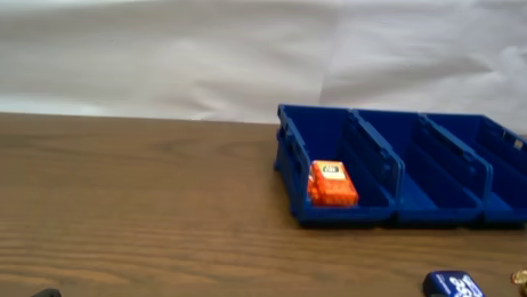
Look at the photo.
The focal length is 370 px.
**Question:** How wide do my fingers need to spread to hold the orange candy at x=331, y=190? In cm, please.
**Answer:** 4.6

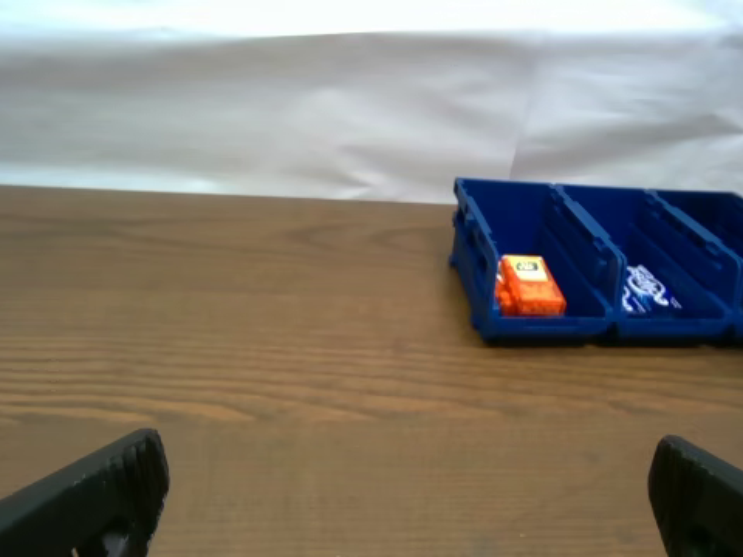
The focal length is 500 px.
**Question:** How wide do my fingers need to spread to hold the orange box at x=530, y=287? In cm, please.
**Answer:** 4.2

